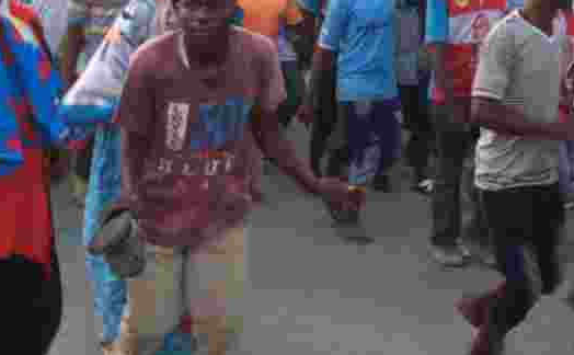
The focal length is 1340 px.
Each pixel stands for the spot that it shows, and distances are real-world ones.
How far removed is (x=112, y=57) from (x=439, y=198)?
9.59 feet

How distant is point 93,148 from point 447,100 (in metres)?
2.12

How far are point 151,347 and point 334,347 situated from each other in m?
1.36

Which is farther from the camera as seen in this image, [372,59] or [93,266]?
[372,59]

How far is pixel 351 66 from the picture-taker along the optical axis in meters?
7.86

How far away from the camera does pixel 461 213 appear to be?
7.36 meters

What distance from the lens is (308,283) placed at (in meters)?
6.76

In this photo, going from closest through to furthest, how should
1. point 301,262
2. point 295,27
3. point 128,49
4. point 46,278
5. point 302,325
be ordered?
point 46,278
point 128,49
point 302,325
point 301,262
point 295,27

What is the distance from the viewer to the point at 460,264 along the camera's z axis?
7099mm

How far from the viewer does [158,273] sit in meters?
4.34

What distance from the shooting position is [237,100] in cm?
429

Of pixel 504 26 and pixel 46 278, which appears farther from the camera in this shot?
pixel 504 26

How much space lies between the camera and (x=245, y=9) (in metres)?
8.57

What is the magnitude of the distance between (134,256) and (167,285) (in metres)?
0.28

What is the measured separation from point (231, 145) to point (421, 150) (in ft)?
16.1

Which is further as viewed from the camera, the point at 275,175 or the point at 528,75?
the point at 275,175

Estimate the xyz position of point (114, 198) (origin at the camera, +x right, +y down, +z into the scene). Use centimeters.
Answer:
(-65, 8, 506)

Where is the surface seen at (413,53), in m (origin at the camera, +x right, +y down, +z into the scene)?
(0.82, -0.80, 8.61)

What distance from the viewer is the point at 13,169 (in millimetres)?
3576

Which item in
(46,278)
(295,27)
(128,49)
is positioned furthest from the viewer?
(295,27)

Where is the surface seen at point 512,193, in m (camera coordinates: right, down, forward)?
(0.83, 0.06, 4.90)

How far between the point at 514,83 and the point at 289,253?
2.77m

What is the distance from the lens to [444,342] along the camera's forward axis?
5.76 m
